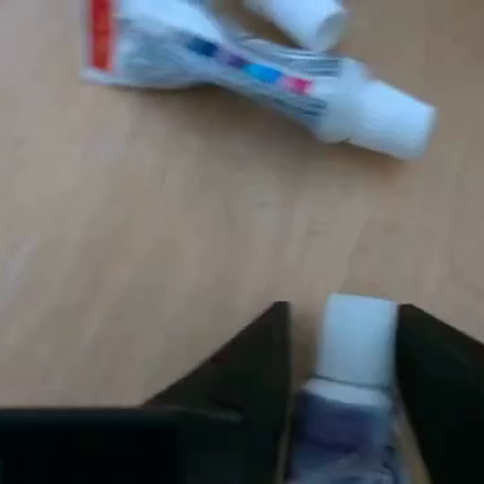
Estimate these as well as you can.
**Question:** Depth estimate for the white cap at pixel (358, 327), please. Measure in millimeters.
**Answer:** Close to 90 mm.

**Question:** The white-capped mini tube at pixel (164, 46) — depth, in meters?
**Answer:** About 0.098 m.

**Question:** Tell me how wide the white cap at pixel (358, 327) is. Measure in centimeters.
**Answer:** The white cap at pixel (358, 327): about 1.5 cm.

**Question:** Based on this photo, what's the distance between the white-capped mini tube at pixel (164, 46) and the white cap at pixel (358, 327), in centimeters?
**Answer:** They're about 7.6 cm apart.

